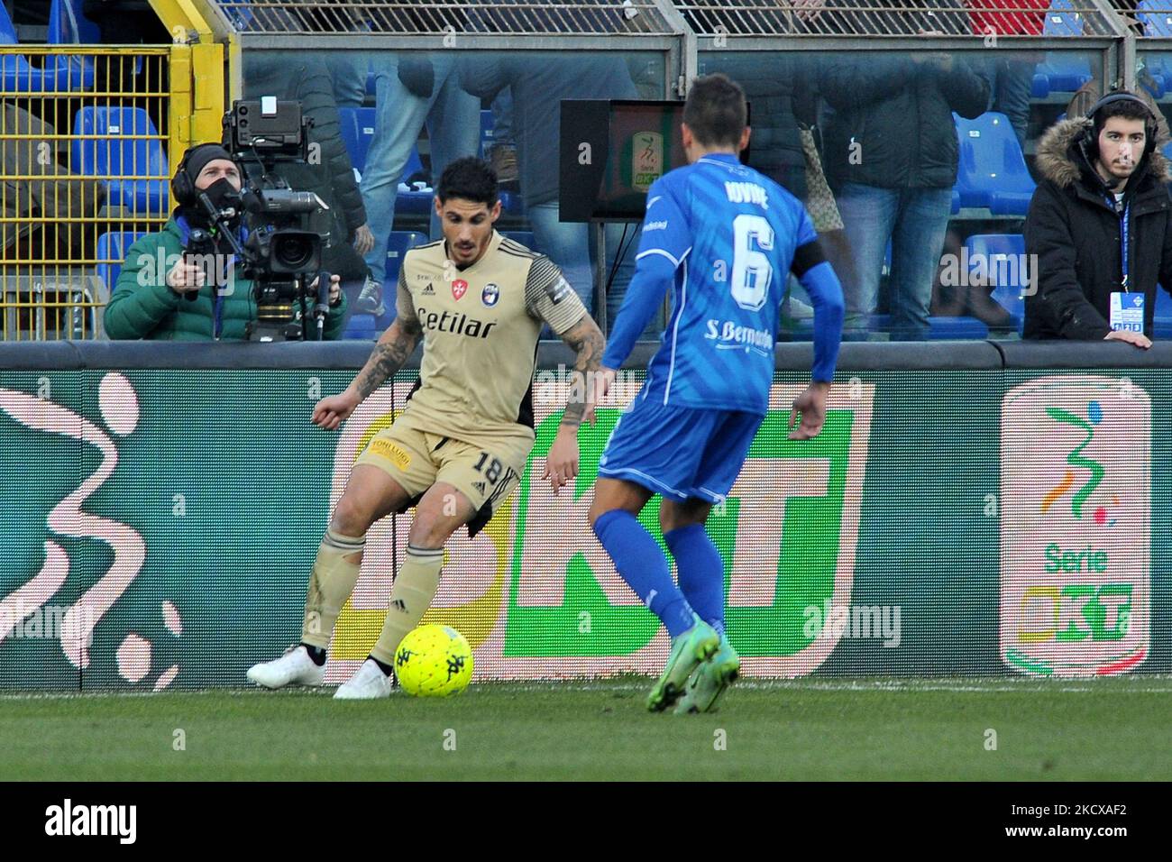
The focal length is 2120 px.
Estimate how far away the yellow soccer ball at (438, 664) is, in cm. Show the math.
Edges: (394, 662), (474, 662)
Actual size: about 28.9 cm
Apparent size = 474 - 394 = 80 px
Distance from the camera = focal length * actual size / apparent size = 2120 * 28.9 / 80 = 765.9 cm
